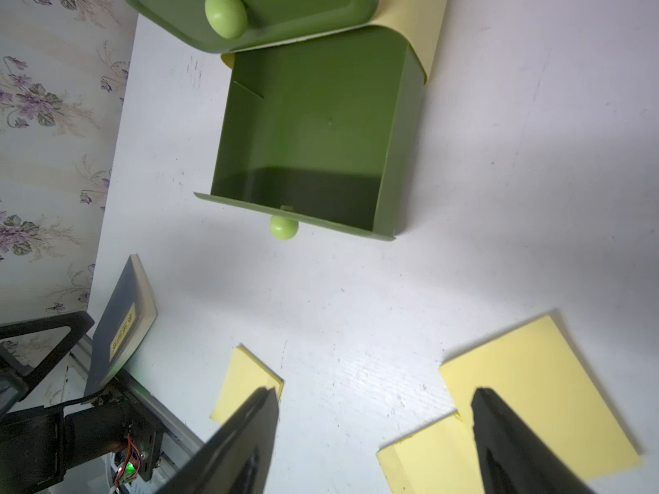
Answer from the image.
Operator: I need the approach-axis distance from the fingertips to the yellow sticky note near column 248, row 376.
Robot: 14.1 centimetres forward.
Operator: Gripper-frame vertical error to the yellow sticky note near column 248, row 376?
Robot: 15.9 centimetres down.
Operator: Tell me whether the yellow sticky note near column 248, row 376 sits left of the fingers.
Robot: yes
